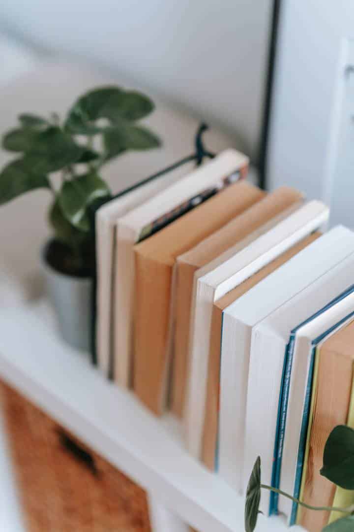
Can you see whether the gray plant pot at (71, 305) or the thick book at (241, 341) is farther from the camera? gray plant pot
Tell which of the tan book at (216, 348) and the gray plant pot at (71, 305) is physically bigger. tan book
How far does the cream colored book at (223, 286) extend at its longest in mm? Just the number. 234
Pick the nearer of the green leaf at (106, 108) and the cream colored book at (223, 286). cream colored book
